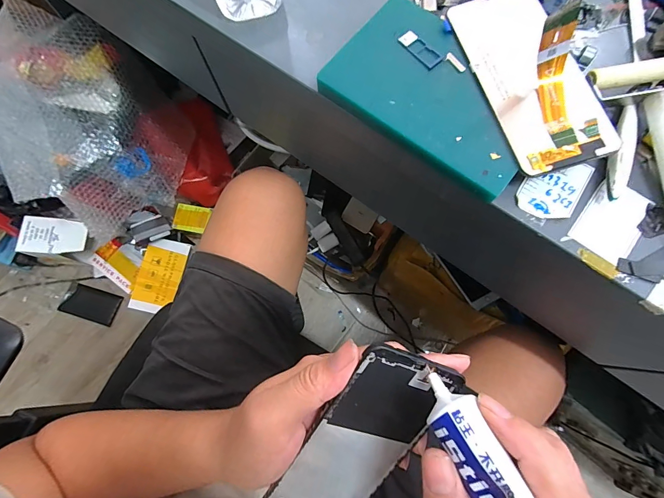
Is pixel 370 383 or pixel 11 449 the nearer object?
pixel 370 383

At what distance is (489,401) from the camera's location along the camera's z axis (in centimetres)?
16.3

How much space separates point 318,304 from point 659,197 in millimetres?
787

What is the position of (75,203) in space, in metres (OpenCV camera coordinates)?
(-0.537, -0.095, 0.681)

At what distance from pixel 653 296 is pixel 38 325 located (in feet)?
4.234

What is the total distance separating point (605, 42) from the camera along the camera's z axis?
0.911ft

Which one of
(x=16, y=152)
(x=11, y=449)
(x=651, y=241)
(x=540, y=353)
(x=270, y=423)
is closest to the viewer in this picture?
(x=270, y=423)

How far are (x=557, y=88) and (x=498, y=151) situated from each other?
0.207ft

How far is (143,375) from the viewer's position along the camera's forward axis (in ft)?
1.324

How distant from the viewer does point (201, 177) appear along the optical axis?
3.010 ft

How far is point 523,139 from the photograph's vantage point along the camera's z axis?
234 millimetres

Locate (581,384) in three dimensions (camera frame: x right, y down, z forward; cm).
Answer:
(46.9, 25.5, 61.3)

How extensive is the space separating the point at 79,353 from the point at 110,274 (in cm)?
23.4

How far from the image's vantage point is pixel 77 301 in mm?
956

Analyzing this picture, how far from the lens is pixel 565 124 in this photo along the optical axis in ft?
0.762

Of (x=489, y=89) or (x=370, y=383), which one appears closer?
(x=370, y=383)

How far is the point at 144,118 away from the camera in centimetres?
73.9

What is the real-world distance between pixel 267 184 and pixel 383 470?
1.068ft

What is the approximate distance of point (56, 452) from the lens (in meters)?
0.283

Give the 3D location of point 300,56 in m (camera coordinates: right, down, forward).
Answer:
(-0.028, -0.167, 0.283)

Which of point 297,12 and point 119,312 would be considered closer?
point 297,12

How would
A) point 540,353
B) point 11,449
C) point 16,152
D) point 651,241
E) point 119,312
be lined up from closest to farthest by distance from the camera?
point 651,241 → point 11,449 → point 540,353 → point 16,152 → point 119,312

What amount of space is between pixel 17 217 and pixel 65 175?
383 millimetres
